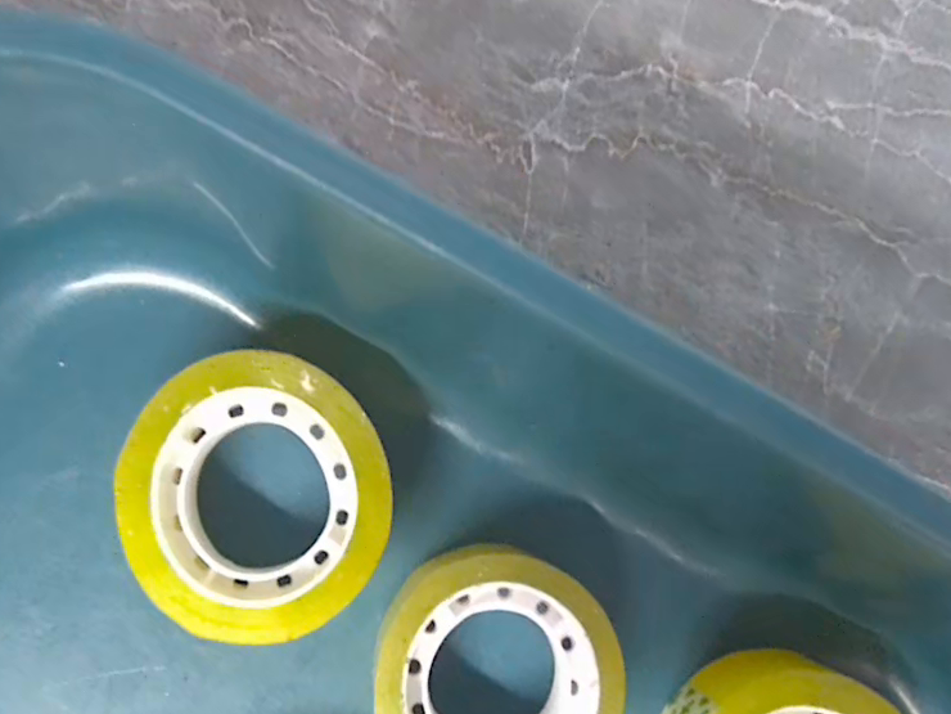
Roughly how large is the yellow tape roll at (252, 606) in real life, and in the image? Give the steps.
Physical span ≈ 4.7 cm
Opposite edges: (115, 497), (391, 497)
Span in pixels = 391 - 115 = 276 px
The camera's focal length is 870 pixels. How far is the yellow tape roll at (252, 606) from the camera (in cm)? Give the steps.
Depth = focal length × physical span / span in pixels = 870 × 4.7 / 276 = 14.8 cm
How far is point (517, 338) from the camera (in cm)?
13.7
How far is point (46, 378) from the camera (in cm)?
16.2
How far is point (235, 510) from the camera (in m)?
0.164
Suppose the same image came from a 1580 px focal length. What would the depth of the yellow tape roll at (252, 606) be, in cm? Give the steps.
Depth = focal length × physical span / span in pixels = 1580 × 4.7 / 276 = 26.9 cm
